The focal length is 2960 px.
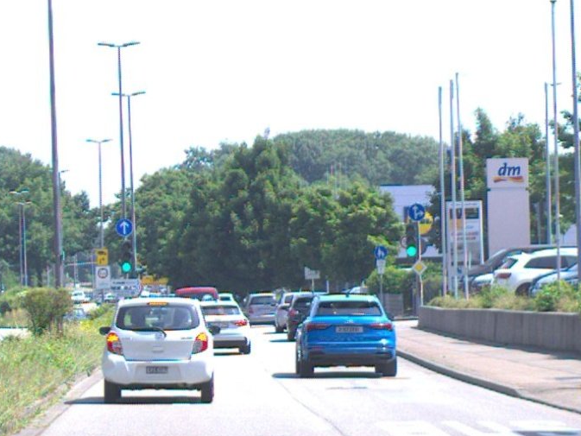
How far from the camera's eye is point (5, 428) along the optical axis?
28.7m

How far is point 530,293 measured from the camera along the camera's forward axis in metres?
78.4

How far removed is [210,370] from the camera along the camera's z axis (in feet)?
138

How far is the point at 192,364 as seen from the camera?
137ft

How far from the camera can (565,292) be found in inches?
2695

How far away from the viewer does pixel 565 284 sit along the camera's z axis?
2980 inches
